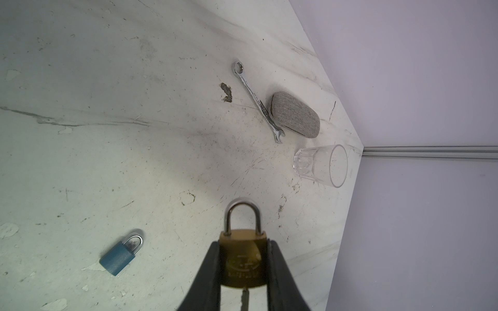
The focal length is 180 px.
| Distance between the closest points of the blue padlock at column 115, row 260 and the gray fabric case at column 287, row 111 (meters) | 0.266 |
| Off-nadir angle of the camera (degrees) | 40 |
